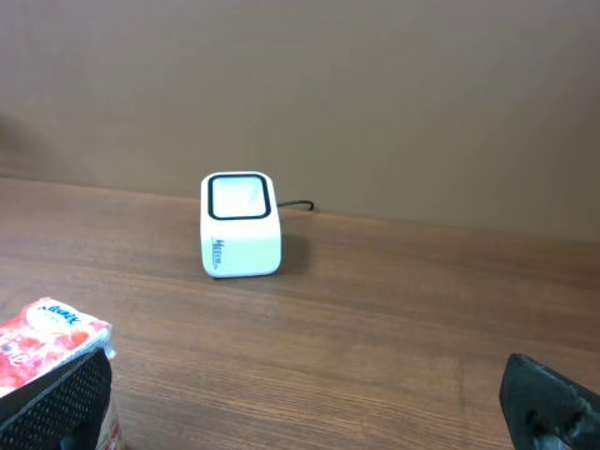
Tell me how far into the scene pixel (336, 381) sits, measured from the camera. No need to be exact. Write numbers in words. Thirty-three centimetres
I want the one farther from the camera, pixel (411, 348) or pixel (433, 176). Pixel (433, 176)
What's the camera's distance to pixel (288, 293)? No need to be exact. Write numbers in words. Forty-four centimetres
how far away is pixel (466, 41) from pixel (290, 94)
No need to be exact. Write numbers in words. Twenty-four centimetres
